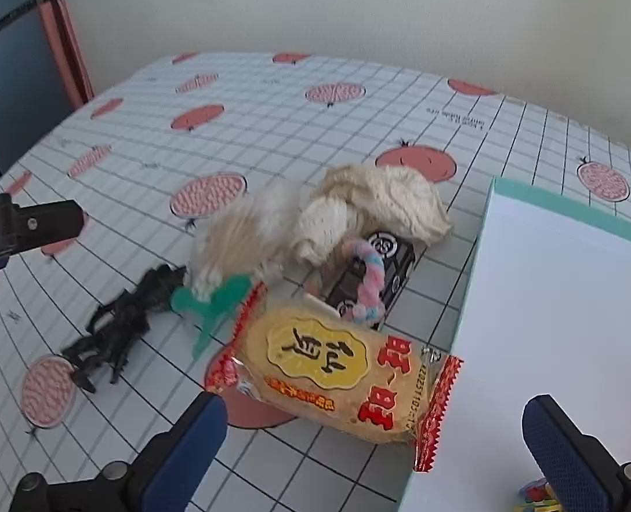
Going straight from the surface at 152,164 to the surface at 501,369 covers 0.38 m.
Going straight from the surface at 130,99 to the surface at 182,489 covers 0.65 m.
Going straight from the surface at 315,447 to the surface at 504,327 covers 0.13 m.
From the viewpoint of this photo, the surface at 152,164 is 0.36 m away.
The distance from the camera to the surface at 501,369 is 0.17 m.
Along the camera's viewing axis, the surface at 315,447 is 0.16 m out.
